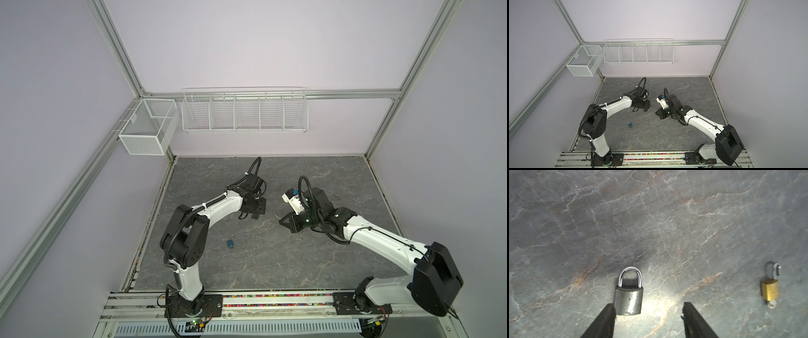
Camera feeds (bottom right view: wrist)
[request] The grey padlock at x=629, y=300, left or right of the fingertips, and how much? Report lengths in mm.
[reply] left: 19 millimeters
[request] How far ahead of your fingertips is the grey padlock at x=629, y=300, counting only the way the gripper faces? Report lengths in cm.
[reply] 3.1 centimeters
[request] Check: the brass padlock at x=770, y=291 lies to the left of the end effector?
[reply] no
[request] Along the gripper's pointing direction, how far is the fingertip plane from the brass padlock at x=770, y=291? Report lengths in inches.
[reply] 2.6 inches
